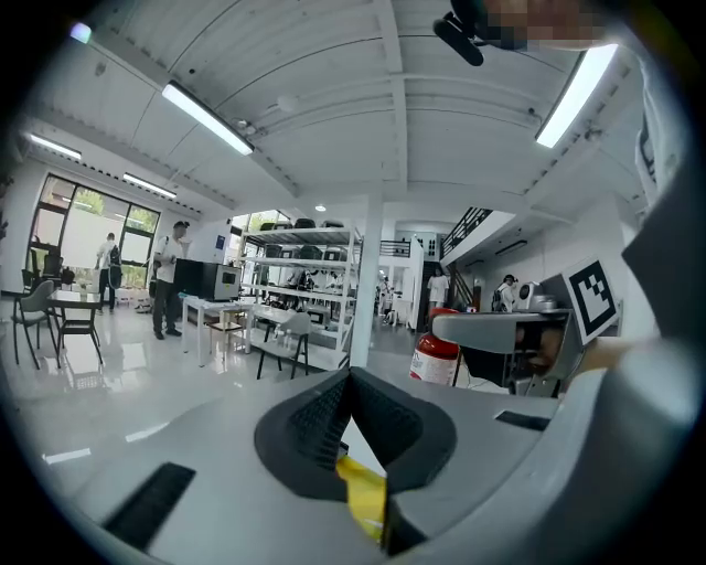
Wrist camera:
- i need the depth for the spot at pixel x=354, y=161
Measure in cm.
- 206.0 centimeters.
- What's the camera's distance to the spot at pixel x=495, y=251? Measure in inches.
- 149.6 inches.
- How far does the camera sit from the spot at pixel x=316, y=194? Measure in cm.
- 276.1 centimeters.
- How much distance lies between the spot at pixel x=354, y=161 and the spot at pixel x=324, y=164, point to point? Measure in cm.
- 46.0 centimeters.
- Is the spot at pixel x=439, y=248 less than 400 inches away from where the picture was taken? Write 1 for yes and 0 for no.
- 1
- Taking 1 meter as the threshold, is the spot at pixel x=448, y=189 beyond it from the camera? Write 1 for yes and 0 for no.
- 1
